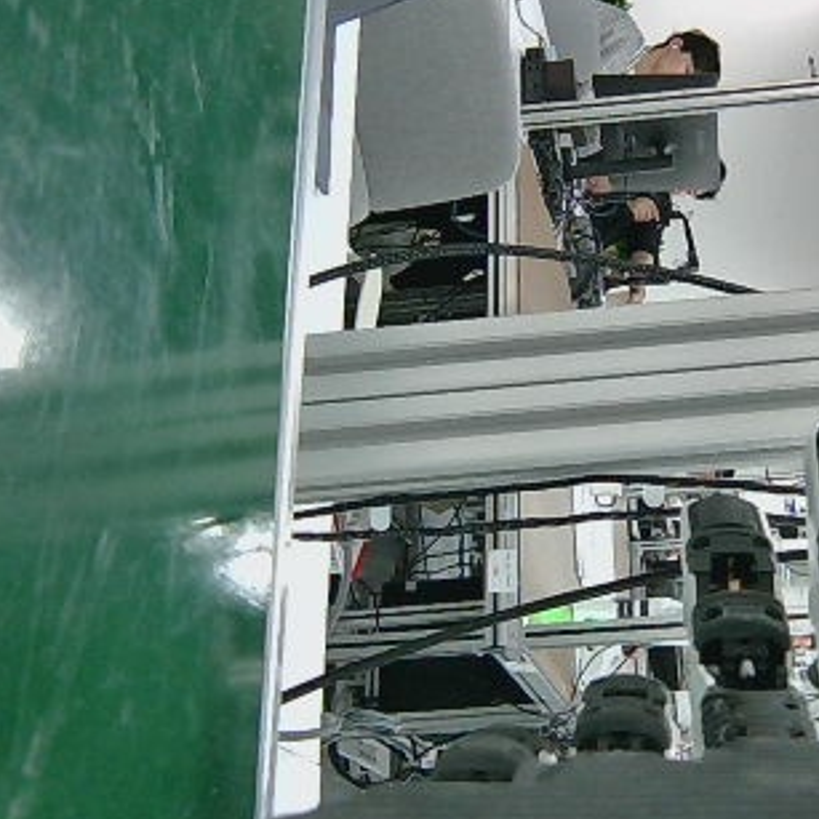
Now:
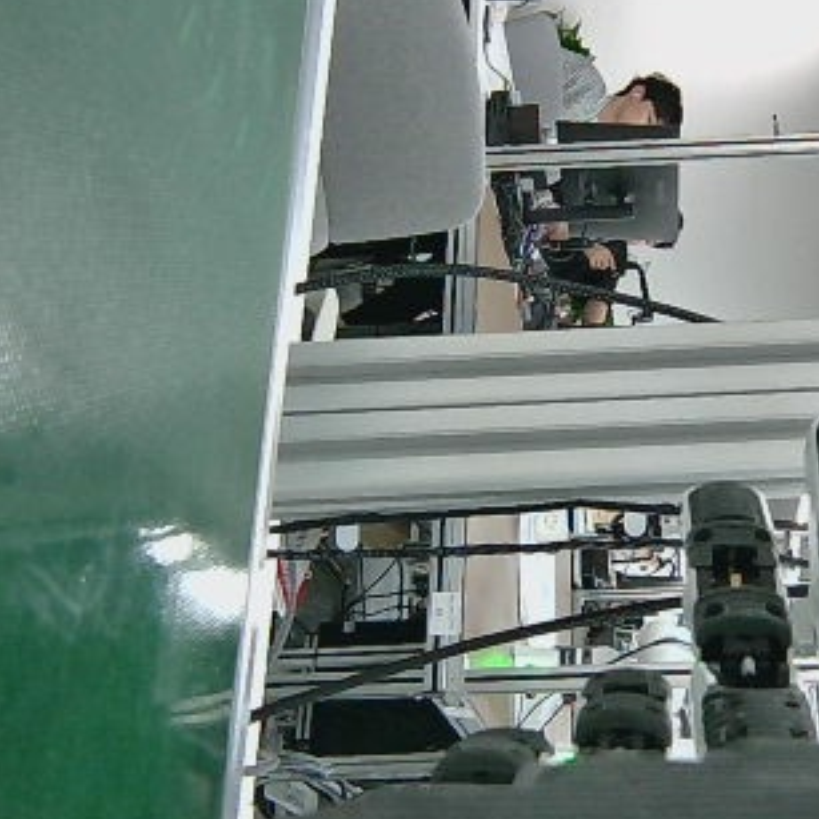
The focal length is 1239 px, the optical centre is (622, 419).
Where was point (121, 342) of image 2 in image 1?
[130, 369]
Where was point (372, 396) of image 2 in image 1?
[398, 381]
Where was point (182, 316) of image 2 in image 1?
[192, 334]
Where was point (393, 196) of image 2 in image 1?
[430, 161]
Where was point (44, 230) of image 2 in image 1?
[45, 277]
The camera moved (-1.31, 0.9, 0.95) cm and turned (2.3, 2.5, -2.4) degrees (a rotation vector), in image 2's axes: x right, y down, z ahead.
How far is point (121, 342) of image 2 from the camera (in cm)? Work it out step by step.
Same point in image 1: (130, 369)
Lens distortion: small
Without the rotation = (130, 369) rotated by (-2.3, -2.5, 2.4) degrees = (68, 396)
Shift in y = 396 − 342 = 54 px
Pixels from centre = 396 − 419 = -23 px
Depth = (focal length × move down − pixels from centre × move ahead) / shift = (1239 × 0.9 − (-23) × 0.95) / 54 = (1115.1 − (-21.85)) / 54 = 1136.95 / 54 = 21.1 cm
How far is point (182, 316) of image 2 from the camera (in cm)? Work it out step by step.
Same point in image 1: (192, 334)
Lens distortion: small
Without the rotation = (192, 334) rotated by (-2.3, -2.5, 2.4) degrees = (134, 364)
Shift in x = 134 − 182 = -48 px
Pixels from centre = 134 − 622 = -488 px
Depth = (focal length × move right − pixels from centre × move ahead) / shift = (1239 × (-1.31) − (-488) × 0.95) / (-48) = (-1623.09 − (-463.6)) / (-48) = -1159.49 / (-48) = 24.2 cm
